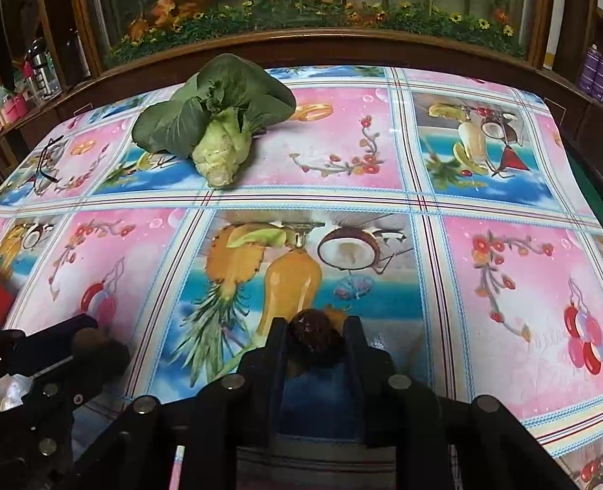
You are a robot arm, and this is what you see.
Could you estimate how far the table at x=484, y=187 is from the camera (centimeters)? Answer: 17.7
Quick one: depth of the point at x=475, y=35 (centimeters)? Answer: 66.2
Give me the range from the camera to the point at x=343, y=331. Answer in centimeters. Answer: 11.2
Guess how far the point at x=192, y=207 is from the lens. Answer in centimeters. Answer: 18.0
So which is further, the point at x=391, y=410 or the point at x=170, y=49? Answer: point at x=170, y=49
